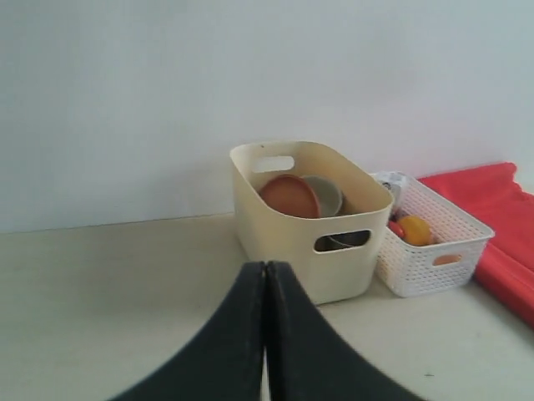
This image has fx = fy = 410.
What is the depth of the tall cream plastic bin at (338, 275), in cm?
55.5
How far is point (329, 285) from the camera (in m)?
0.524
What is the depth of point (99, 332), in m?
0.483
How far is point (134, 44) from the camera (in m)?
0.581
